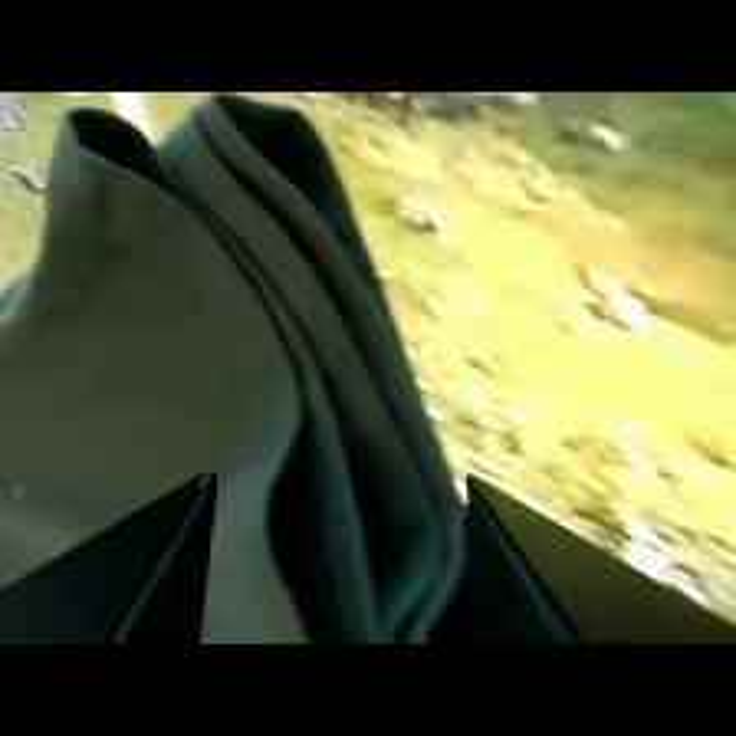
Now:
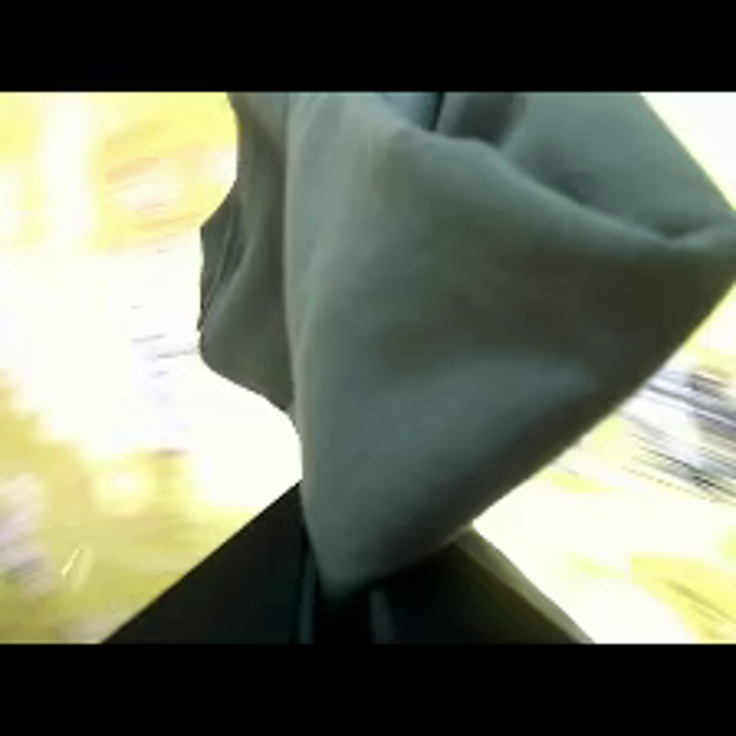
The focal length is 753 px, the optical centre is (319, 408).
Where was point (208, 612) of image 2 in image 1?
on the gripper
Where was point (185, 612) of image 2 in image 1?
on the gripper
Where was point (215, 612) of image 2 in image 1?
on the gripper
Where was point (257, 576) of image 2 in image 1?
on the gripper
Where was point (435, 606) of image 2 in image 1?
on the gripper
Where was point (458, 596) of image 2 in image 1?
on the gripper
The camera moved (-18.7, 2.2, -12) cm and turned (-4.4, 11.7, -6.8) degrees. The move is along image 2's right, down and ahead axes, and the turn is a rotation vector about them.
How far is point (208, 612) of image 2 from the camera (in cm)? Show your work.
Same point in image 1: it moves with the camera, so can't triangulate
Depth ≈ 10.4 cm
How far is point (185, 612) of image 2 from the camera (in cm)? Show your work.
Same point in image 1: it moves with the camera, so can't triangulate
Depth ≈ 10.3 cm
